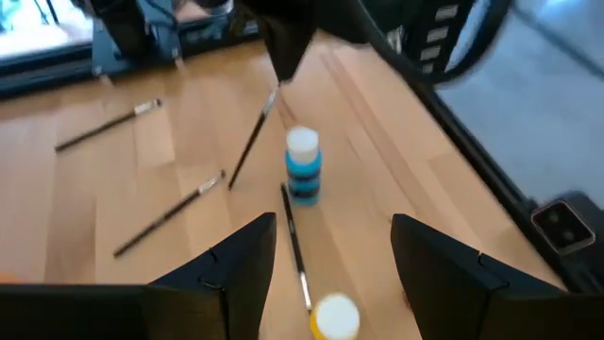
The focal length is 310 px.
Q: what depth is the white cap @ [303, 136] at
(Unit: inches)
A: 10.3 in
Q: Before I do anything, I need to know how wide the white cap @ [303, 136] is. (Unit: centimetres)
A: 2.5 cm
